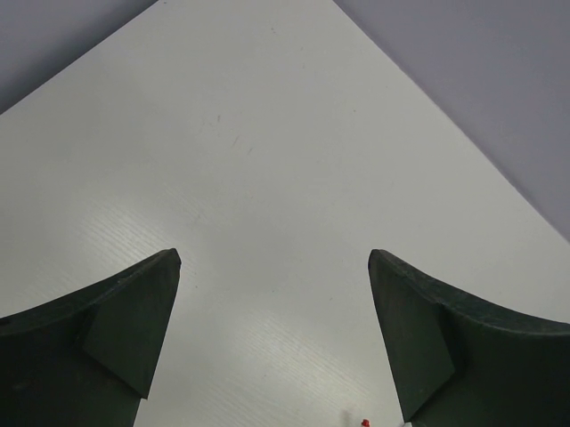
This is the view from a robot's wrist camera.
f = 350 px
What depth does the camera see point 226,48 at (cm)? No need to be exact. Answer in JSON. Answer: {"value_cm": 45}
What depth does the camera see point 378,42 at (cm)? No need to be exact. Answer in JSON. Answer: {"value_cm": 56}
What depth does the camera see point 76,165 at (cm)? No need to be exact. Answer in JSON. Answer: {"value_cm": 35}
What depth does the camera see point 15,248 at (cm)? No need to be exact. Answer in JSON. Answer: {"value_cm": 32}
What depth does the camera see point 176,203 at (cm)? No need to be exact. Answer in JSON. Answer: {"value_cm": 38}
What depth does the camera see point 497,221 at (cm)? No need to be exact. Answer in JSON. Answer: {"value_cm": 58}
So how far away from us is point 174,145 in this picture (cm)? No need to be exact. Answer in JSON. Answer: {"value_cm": 40}
